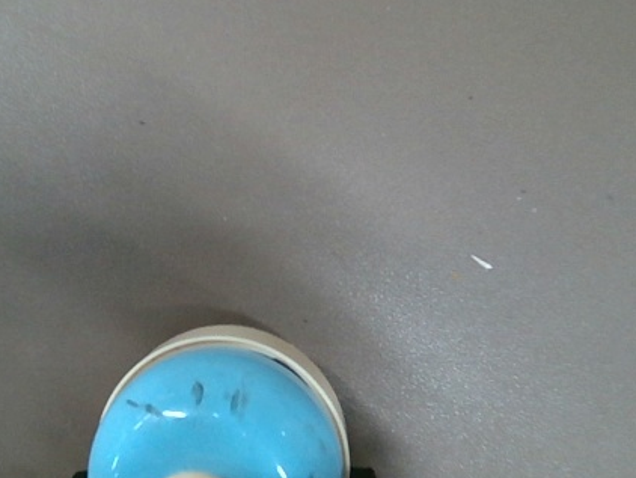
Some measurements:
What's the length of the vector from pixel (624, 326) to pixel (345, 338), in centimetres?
about 7.9 centimetres

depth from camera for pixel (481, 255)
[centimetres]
about 16.9 centimetres

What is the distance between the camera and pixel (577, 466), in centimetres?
about 16.7 centimetres

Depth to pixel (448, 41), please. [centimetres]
about 17.3 centimetres

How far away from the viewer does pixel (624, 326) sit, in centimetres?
about 17.1 centimetres

